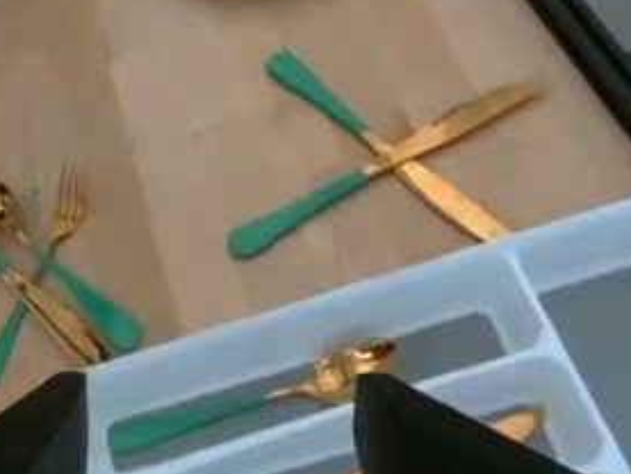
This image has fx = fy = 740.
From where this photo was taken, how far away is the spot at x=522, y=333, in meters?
0.424 m from the camera.

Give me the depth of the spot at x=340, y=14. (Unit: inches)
About 23.1 in.

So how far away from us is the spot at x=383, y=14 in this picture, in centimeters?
Somewhere near 58.5 cm.

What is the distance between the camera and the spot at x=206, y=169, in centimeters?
Its depth is about 52.3 cm.

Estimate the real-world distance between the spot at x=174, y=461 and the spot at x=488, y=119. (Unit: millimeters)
Best guess: 302 mm.

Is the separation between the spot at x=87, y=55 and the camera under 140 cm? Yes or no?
yes

